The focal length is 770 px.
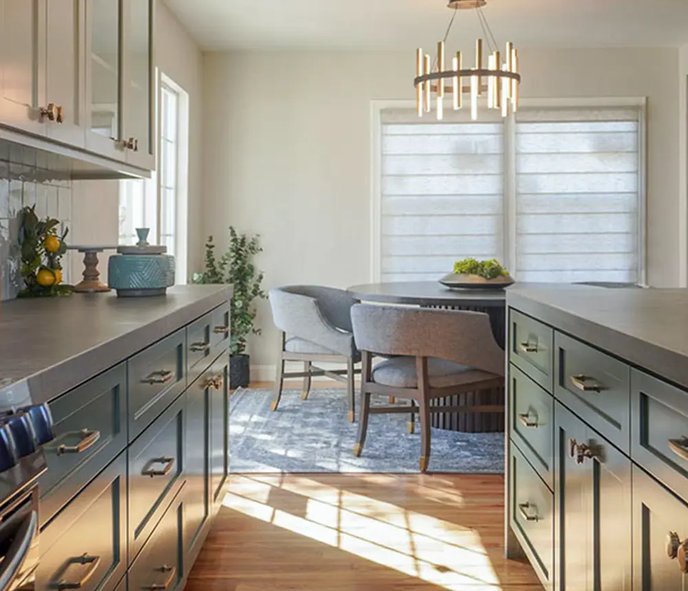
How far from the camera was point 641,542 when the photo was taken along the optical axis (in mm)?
1230

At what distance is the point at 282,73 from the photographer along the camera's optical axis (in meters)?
5.79

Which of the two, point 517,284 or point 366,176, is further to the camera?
point 366,176

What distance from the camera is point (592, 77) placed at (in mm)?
5727

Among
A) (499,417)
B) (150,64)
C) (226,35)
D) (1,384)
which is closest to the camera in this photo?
(1,384)

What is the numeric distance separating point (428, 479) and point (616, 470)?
6.66 ft

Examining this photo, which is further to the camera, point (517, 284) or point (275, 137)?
point (275, 137)

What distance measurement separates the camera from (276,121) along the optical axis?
19.1 feet

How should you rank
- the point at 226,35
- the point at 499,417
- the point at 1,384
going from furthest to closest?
1. the point at 226,35
2. the point at 499,417
3. the point at 1,384

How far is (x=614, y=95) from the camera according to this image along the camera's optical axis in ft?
18.8

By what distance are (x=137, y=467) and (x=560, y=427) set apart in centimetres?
95

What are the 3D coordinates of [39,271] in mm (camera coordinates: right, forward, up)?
(-942, 2367, 76)

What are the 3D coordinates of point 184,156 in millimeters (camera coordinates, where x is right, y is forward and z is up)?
(-1107, 5316, 968)

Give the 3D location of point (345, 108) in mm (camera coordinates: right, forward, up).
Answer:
(13, 5781, 1417)

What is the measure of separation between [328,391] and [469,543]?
2.82m

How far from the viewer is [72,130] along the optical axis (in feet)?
6.86

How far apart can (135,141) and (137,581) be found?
1.63m

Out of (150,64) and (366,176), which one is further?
(366,176)

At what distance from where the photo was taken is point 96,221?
3.47 metres

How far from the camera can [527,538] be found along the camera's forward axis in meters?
2.17

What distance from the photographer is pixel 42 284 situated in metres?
2.37

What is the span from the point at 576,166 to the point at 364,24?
1945mm

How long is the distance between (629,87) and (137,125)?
167 inches
